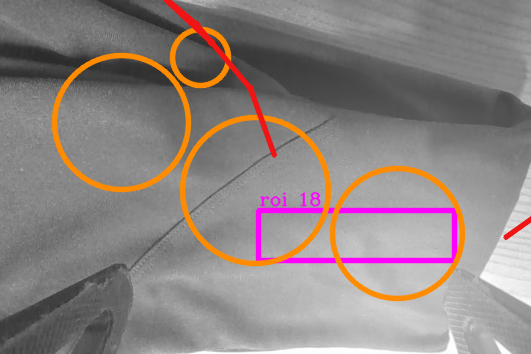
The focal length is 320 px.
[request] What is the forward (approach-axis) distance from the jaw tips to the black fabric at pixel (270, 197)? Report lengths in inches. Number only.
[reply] 2.8
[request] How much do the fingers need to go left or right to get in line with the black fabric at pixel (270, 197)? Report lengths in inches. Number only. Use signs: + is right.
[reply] -0.4
